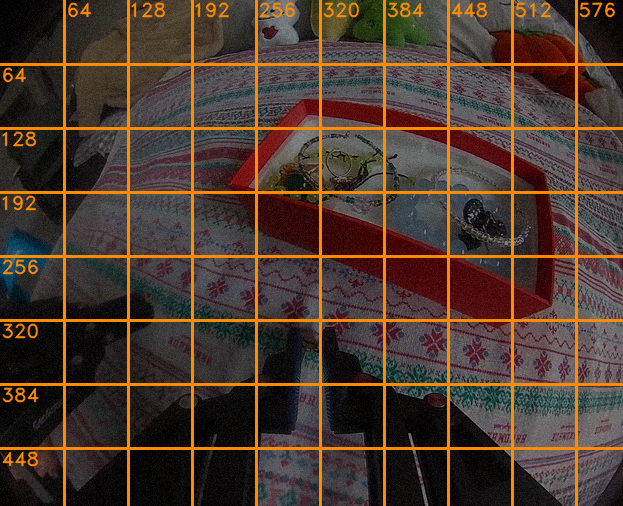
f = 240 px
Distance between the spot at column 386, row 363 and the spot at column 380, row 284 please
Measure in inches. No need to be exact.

approx. 2 in

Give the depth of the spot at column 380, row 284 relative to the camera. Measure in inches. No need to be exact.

approx. 6 in

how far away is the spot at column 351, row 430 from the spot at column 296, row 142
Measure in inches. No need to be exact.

approx. 6 in

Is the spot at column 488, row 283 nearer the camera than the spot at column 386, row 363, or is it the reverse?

the spot at column 488, row 283

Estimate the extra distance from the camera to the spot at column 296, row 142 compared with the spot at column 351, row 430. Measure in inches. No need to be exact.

approx. 3 in

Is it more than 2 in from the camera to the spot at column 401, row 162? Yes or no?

yes

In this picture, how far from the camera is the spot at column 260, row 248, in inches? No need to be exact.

approx. 7 in

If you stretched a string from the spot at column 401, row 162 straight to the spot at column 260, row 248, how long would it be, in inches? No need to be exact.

approx. 4 in

